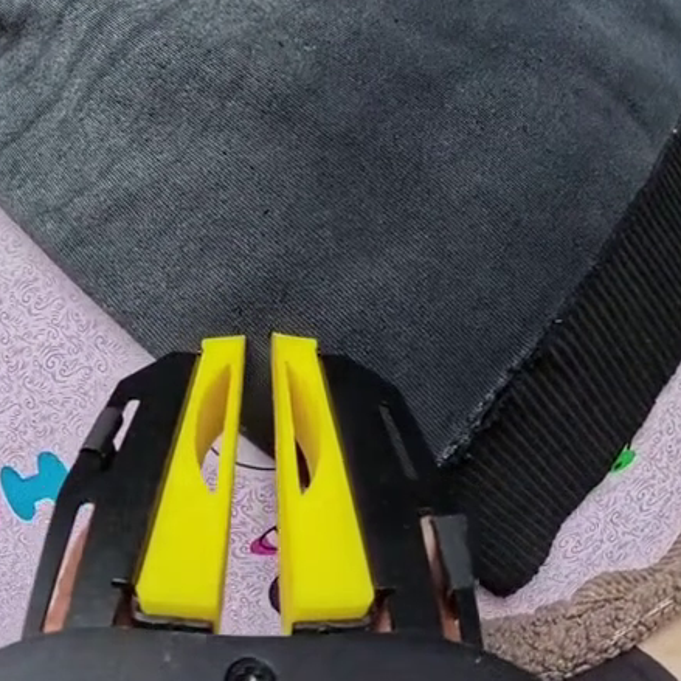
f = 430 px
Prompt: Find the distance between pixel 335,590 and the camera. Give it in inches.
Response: 2.5in.

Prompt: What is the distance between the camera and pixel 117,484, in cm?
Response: 7.2cm.

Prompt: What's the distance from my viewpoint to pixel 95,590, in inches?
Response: 2.1in.

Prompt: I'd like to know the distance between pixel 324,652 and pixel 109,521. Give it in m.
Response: 0.044m.

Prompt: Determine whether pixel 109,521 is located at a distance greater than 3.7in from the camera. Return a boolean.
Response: False

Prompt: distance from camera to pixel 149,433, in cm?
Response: 8.5cm.

